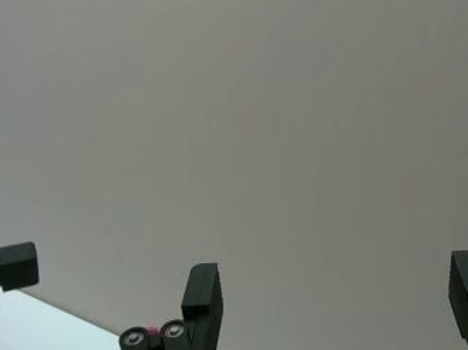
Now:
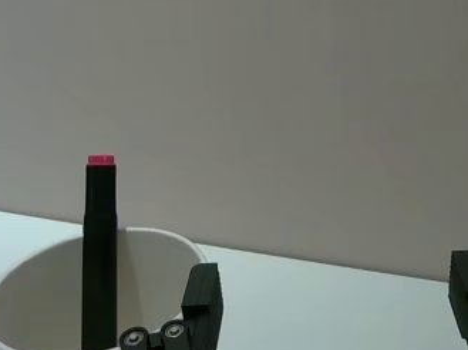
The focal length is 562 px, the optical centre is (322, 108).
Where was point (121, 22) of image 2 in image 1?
[230, 179]
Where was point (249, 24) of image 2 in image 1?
[342, 205]
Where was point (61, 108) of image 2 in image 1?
[163, 243]
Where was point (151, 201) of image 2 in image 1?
[224, 348]
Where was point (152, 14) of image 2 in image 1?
[258, 178]
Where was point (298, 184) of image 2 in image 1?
out of view
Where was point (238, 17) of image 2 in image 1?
[333, 196]
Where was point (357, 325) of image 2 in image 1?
out of view
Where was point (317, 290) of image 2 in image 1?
out of view
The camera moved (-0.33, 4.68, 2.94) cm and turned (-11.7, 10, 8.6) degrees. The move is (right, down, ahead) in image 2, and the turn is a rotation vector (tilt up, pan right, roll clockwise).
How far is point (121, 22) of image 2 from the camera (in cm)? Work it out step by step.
In image 1: (230, 179)
Lens distortion: small
Without the rotation = (230, 179) rotated by (11.7, -10, -8.6) degrees = (130, 86)
Parallax in y = 86 - 22 = 64 px
Pixels from centre = 86 - 108 = -22 px
Depth = (focal length * move down - pixels from centre * move ahead) / parallax = (562 * 4.68 - (-22) * 2.94) / 64 = (2630.16 - (-64.68)) / 64 = 2694.84 / 64 = 42.1 cm
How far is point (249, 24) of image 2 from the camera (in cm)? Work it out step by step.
In image 1: (342, 205)
Lens distortion: small
Without the rotation = (342, 205) rotated by (11.7, -10, -8.6) degrees = (249, 93)
Parallax in y = 93 - 24 = 69 px
Pixels from centre = 93 - 108 = -15 px
Depth = (focal length * move down - pixels from centre * move ahead) / parallax = (562 * 4.68 - (-15) * 2.94) / 69 = (2630.16 - (-44.1)) / 69 = 2674.26 / 69 = 38.8 cm
